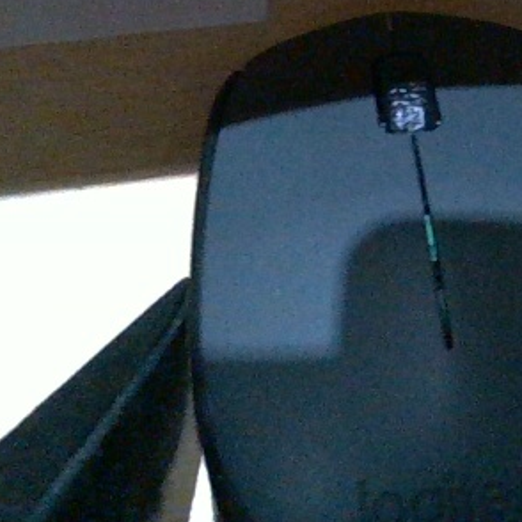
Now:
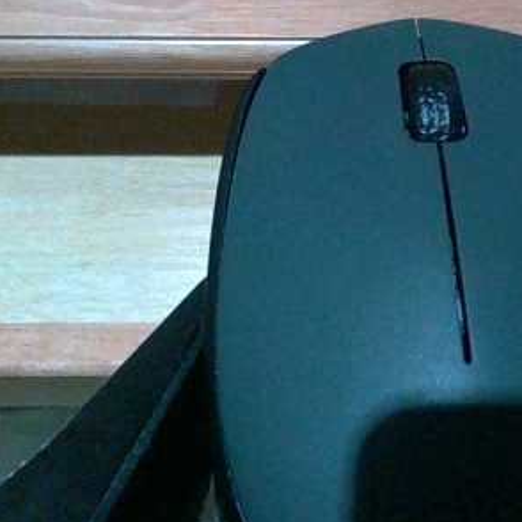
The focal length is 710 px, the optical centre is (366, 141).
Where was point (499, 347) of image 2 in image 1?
moved
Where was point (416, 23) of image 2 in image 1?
moved
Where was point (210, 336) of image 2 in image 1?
on the gripper
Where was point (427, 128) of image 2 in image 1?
moved
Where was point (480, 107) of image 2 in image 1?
moved
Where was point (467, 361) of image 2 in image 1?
moved
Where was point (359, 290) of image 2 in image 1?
moved
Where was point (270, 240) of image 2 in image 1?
moved
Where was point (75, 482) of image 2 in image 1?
on the gripper
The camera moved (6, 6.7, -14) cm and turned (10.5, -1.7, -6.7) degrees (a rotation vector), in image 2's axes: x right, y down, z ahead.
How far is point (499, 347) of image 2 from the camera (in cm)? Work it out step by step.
Match in image 1: it moved, so can't triangulate
Depth by eye ≈ 7.5 cm
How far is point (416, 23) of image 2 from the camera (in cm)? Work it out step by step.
Match in image 1: it moved, so can't triangulate
Depth by eye ≈ 10.4 cm
